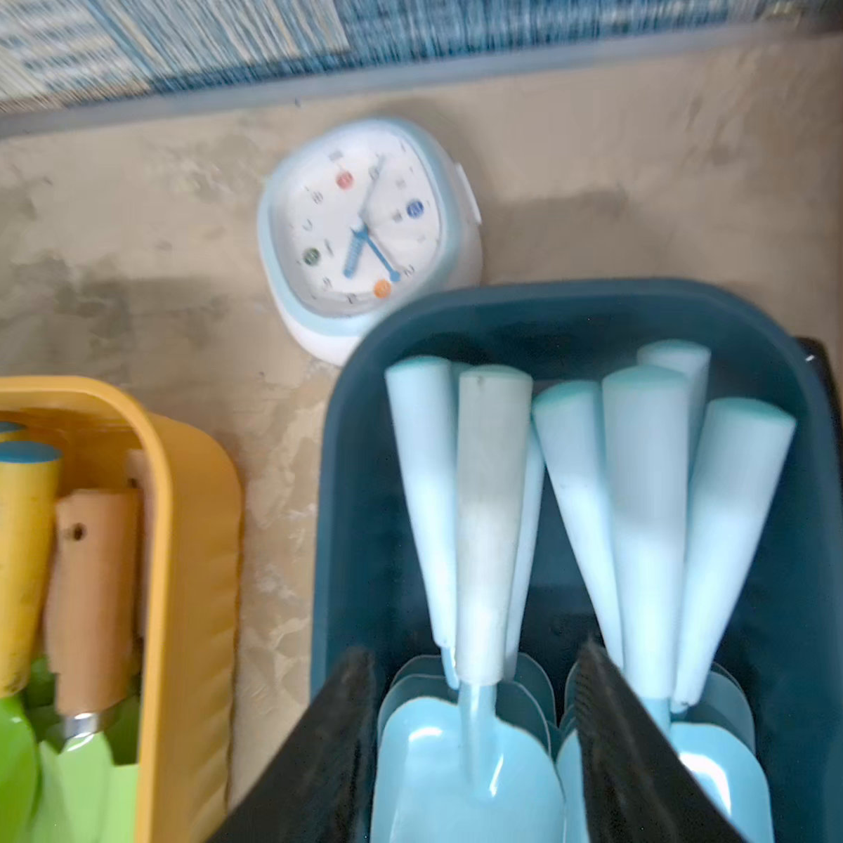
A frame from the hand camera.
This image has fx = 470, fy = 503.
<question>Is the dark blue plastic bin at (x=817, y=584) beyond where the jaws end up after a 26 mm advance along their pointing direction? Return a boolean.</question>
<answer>true</answer>
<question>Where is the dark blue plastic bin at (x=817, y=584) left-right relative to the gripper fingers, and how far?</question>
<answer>right by 105 mm</answer>
